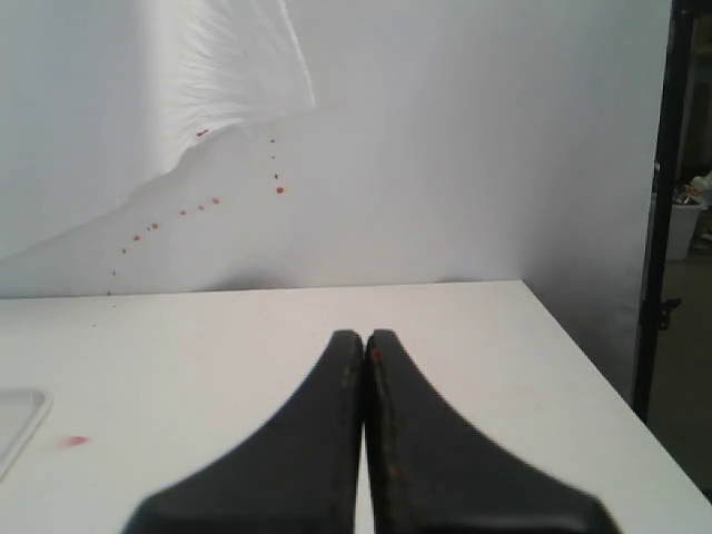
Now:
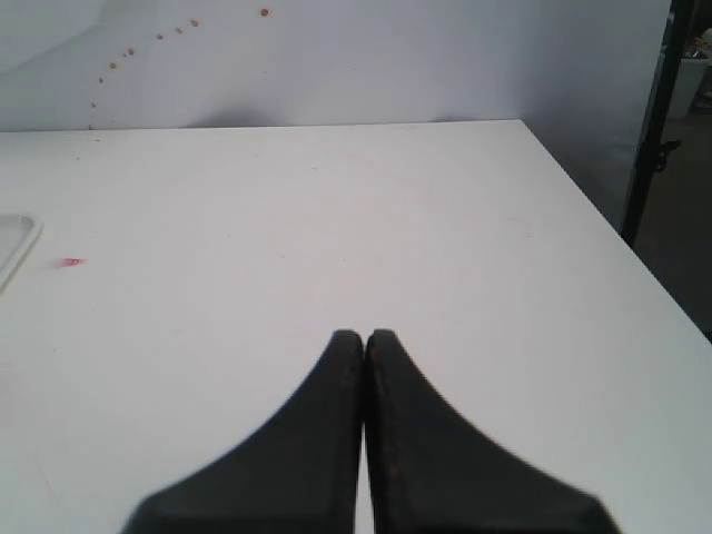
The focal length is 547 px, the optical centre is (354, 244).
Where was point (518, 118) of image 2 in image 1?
[520, 279]
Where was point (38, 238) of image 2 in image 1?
[47, 415]
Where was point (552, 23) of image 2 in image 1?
[543, 195]
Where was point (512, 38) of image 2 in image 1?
[507, 208]
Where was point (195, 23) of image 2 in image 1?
[216, 201]
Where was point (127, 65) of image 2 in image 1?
[150, 237]
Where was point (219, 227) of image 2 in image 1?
[228, 400]
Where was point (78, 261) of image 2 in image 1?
[83, 440]
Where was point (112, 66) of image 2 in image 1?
[136, 238]
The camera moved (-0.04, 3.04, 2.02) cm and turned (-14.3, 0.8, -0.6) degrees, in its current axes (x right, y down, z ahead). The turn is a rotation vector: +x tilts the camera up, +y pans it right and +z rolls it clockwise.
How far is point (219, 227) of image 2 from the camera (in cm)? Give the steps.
In image 1: (228, 400)
Lens distortion: small
Without the rotation = (228, 400) rotated by (14.3, -0.8, 0.6) degrees = (224, 258)
Disparity in y = 258 − 227 = 31 px
Pixels from centre = 258 − 244 = 14 px
Depth = (focal length × move down − pixels from centre × move ahead) ÷ disparity = (547 × 3.04 − 14 × 2.02) ÷ 31 = (1662.88 − 28.28) ÷ 31 = 1634.6 ÷ 31 = 52.7 cm
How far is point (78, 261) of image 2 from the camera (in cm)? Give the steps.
In image 1: (83, 440)
Lens distortion: small
Without the rotation = (83, 440) rotated by (14.3, -0.8, 0.6) degrees = (87, 294)
Disparity in y = 294 − 261 = 33 px
Pixels from centre = 294 − 244 = 50 px
Depth = (focal length × move down − pixels from centre × move ahead) ÷ disparity = (547 × 3.04 − 50 × 2.02) ÷ 33 = (1662.88 − 101) ÷ 33 = 1561.88 ÷ 33 = 47.3 cm
